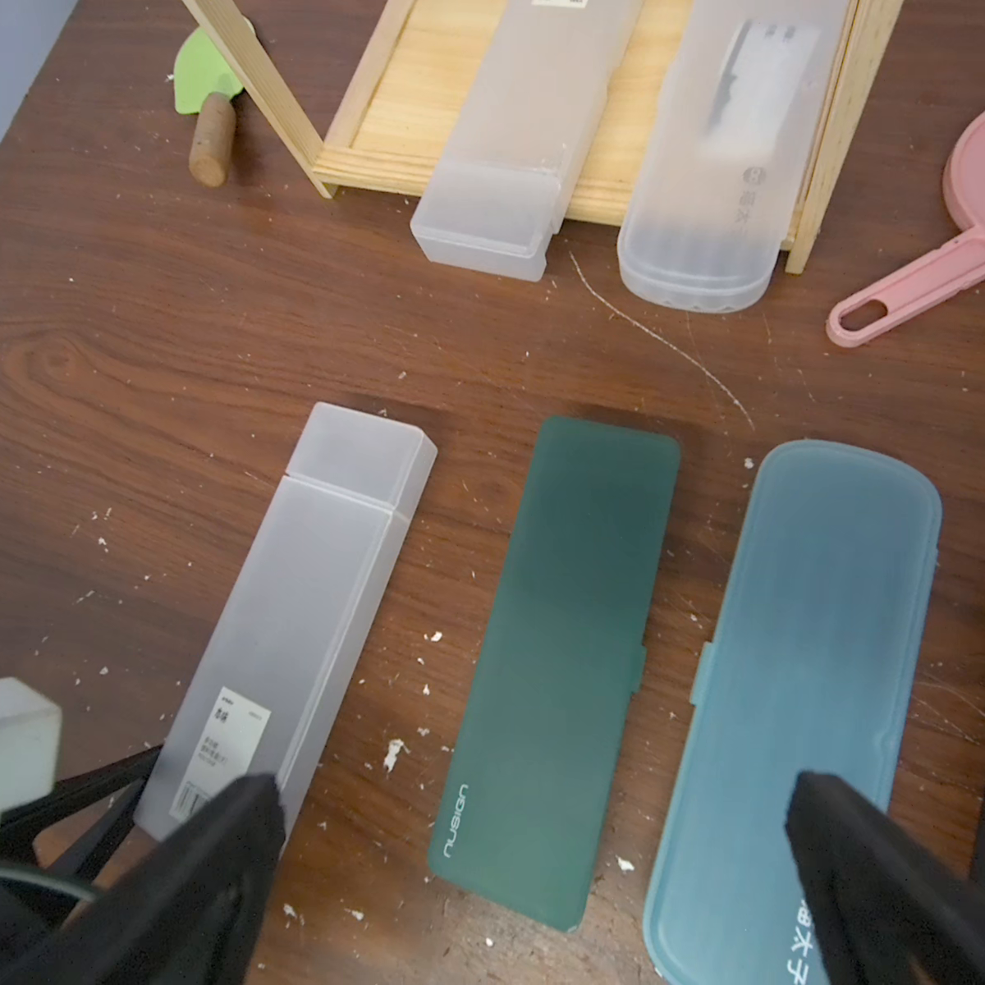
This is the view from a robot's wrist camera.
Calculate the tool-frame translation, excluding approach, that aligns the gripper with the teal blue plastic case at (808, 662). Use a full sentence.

The gripper should go 0.125 meters to the right and 0.075 meters down.

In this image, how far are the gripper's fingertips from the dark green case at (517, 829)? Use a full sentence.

The dark green case at (517, 829) sits 0.159 meters from the gripper's fingertips.

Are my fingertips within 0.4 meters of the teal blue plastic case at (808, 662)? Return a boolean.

true

